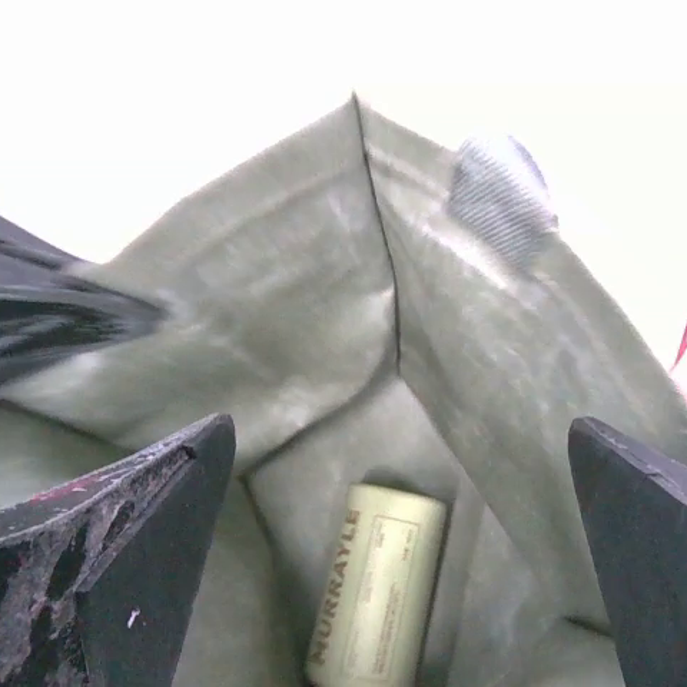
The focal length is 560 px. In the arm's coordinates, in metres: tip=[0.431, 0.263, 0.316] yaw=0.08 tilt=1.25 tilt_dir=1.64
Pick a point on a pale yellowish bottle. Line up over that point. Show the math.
Pale yellowish bottle: at (377, 587)
Where the gripper would land: (398, 506)
Error right in the image ≈ -0.013 m
Error up in the image ≈ -0.047 m
Image right, in the arm's axes = (cos(yaw), sin(yaw)) = (cos(0.08), sin(0.08)) = (0.997, 0.080)
Image up, in the arm's axes = (-sin(yaw), cos(yaw)) = (-0.080, 0.997)
Move = error right × image right + error up × image up = -0.013 × (0.997, 0.080) + (-0.047) × (-0.080, 0.997) = (-0.009, -0.048) m
New position = tip + move = (0.431, 0.263) + (-0.009, -0.048) = (0.422, 0.215) m
Length of the move = √((-0.009)² + (-0.048)²) = 0.049 m
Lined up before moving (within 0.02 m)? 0.049 ≥ 0.02, so no
